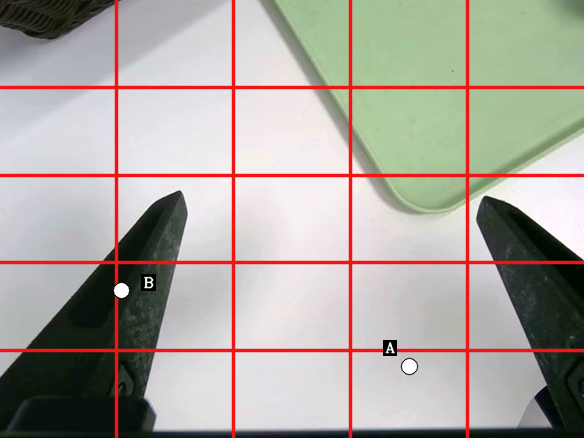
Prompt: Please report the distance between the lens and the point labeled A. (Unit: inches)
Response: 11 in

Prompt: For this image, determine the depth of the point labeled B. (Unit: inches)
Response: 3 in

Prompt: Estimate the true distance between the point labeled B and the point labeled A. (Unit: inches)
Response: 10 in

